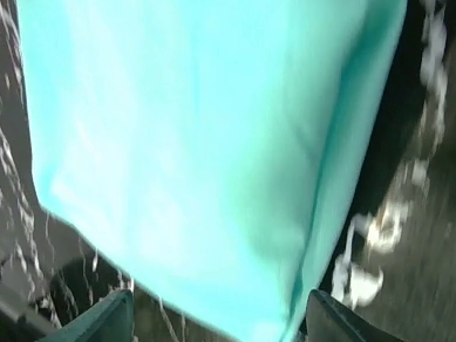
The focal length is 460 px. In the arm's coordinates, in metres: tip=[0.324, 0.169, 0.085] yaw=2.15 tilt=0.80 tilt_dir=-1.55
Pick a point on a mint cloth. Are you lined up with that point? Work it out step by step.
Mint cloth: at (204, 88)
Where the gripper would land if lowered straight down: (296, 249)
Error right in the picture: about -0.047 m
Error up in the picture: about 0.056 m
Picture right, in the arm's axes = (cos(yaw), sin(yaw)) = (cos(2.15), sin(2.15)) = (-0.547, 0.837)
Picture up, in the arm's axes = (-sin(yaw), cos(yaw)) = (-0.837, -0.547)
Move = error right * picture right + error up * picture up = -0.047 * (-0.547, 0.837) + 0.056 * (-0.837, -0.547) = (-0.021, -0.070) m
New position = tip + move = (0.324, 0.169) + (-0.021, -0.070) = (0.303, 0.099) m
Length of the move = sqrt((-0.021)^2 + (-0.070)^2) = 0.073 m
Lined up (within 0.02 m)? 0.073 >= 0.02, so no
